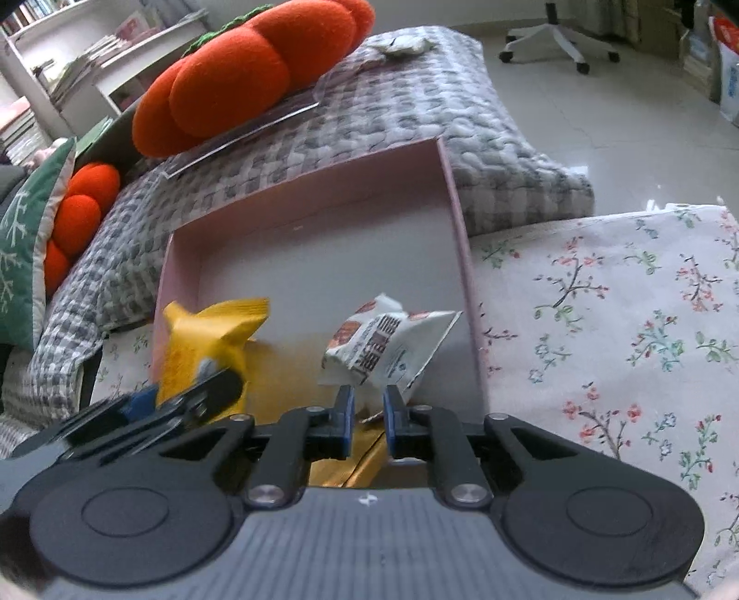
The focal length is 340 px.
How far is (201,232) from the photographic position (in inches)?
11.21

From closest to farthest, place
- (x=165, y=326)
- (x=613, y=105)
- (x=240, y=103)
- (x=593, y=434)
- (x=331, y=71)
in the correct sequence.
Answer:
(x=593, y=434)
(x=165, y=326)
(x=240, y=103)
(x=331, y=71)
(x=613, y=105)

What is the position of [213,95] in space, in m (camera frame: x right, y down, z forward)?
(-0.159, -0.228, 0.279)

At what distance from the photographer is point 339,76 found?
38.4cm

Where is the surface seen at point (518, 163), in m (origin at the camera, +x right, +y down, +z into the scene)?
(0.124, -0.123, 0.240)

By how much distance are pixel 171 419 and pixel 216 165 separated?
33.9 centimetres

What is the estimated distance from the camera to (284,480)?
0.060 meters

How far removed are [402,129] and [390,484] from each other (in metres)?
0.274

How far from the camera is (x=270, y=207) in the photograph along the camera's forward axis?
0.265 metres

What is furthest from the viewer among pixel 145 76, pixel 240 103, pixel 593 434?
pixel 145 76

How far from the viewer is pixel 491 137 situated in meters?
0.250

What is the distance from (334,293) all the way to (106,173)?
24.50 inches

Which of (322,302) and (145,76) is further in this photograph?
(145,76)

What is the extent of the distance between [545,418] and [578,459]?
0.452ft

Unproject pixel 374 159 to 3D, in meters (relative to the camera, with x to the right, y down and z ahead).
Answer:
(0.006, -0.107, 0.222)

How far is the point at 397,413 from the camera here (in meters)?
0.103

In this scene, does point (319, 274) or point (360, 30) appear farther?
point (360, 30)

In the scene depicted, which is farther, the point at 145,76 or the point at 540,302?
the point at 145,76

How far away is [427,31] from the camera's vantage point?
449 millimetres

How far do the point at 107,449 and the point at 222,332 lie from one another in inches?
3.88

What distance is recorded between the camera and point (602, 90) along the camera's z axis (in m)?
0.856

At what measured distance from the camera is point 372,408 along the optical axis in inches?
6.68

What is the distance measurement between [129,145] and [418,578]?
0.822m
